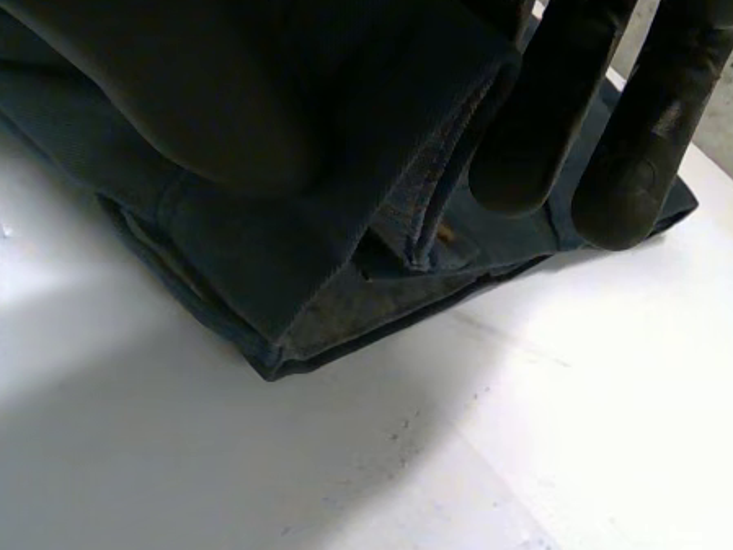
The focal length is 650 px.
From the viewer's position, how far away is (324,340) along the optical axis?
186mm

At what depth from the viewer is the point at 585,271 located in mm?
306

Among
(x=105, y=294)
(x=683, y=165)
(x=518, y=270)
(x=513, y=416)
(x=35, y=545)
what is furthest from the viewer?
(x=683, y=165)

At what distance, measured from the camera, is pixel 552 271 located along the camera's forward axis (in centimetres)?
29.0

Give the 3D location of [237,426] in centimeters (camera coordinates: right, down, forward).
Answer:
(-3.2, 3.7, 16.5)

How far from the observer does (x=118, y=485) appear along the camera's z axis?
0.469 feet

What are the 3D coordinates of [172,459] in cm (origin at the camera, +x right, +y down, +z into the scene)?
(-4.4, 4.1, 15.2)

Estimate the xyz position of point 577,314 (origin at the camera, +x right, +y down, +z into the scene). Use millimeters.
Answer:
(93, 17, 278)

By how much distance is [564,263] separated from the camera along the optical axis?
30.1 centimetres

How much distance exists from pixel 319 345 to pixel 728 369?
0.240m

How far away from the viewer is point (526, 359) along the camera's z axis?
0.240 meters

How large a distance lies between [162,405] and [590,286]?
0.210 metres

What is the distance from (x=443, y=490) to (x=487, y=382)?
0.159ft

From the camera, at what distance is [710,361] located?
31.5 centimetres

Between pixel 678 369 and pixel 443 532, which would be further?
pixel 678 369

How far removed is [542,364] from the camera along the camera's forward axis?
24.3 cm

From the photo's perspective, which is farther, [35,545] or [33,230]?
[33,230]

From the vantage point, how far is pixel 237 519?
0.151 meters

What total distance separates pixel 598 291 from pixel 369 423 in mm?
162

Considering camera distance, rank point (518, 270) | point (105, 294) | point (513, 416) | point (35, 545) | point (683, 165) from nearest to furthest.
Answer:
point (35, 545) → point (105, 294) → point (513, 416) → point (518, 270) → point (683, 165)

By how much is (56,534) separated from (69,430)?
0.072ft

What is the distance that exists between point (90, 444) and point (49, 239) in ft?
0.189

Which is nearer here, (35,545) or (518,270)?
(35,545)
